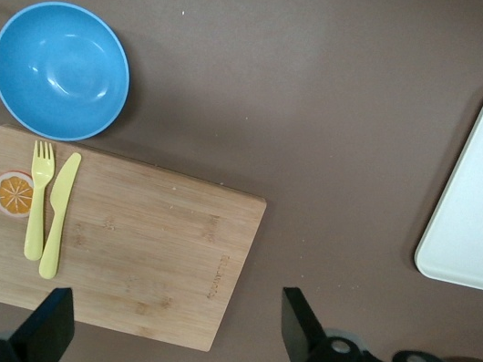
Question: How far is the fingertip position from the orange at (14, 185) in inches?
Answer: The fingertips are 13.1 inches from the orange at (14, 185).

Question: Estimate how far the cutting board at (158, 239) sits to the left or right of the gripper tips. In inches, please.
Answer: 1.7 inches left, approximately.

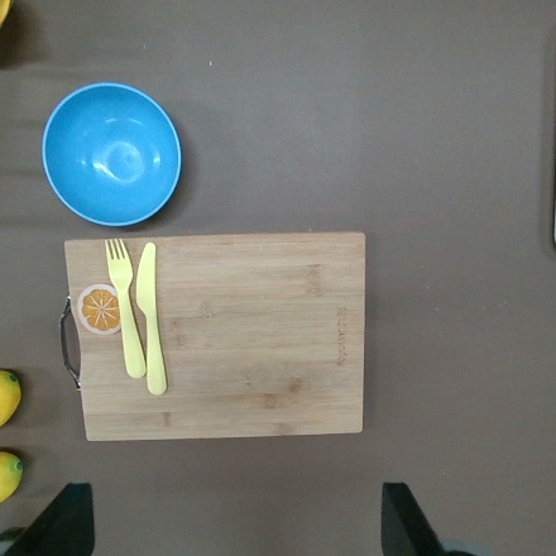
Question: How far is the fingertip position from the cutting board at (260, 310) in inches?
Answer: The fingertips are 15.4 inches from the cutting board.

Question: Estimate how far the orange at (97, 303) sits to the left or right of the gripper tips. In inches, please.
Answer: 7.1 inches left, approximately.

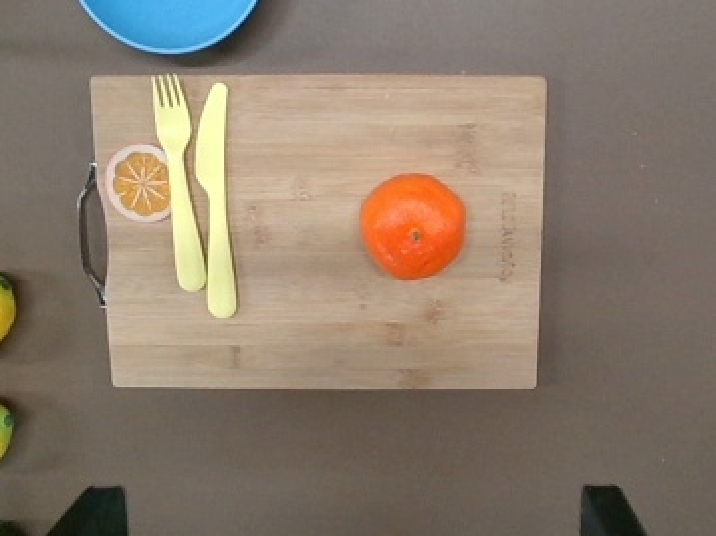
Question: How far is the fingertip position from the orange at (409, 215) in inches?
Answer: The fingertips are 13.9 inches from the orange at (409, 215).

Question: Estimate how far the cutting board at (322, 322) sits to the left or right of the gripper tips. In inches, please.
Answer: 2.1 inches left, approximately.

